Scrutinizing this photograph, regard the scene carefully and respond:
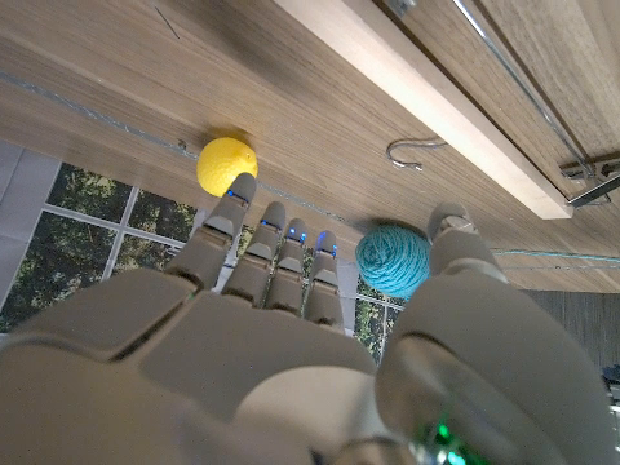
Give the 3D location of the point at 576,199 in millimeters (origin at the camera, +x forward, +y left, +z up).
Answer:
(237, -227, 26)

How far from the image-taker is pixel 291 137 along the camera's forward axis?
30.1cm

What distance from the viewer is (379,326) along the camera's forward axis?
0.881 m

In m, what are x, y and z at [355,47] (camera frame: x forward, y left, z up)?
(0.166, -0.026, 0.097)

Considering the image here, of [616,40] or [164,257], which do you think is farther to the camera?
[164,257]

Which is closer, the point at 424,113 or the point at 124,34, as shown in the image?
the point at 424,113

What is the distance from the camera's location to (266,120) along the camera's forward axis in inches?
11.12

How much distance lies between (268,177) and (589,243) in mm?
458

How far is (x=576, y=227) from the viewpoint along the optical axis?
352 mm

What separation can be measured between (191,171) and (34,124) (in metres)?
0.203

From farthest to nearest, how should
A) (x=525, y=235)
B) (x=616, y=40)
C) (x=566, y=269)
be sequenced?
(x=566, y=269) > (x=525, y=235) > (x=616, y=40)

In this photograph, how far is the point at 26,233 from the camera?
495 millimetres

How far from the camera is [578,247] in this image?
408 millimetres

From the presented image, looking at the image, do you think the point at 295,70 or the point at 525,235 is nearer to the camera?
the point at 295,70

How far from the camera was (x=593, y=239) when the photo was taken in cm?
37.3

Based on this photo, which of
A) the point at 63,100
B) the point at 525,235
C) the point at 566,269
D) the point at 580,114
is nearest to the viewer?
the point at 580,114

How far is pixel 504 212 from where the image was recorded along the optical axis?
14.05 inches

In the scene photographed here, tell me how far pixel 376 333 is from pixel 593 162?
722 millimetres

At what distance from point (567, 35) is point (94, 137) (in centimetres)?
49.8

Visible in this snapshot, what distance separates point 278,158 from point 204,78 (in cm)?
11.8

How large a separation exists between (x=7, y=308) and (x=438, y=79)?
0.660 metres

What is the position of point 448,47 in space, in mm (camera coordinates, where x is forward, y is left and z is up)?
(174, -84, 103)

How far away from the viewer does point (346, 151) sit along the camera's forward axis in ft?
0.996
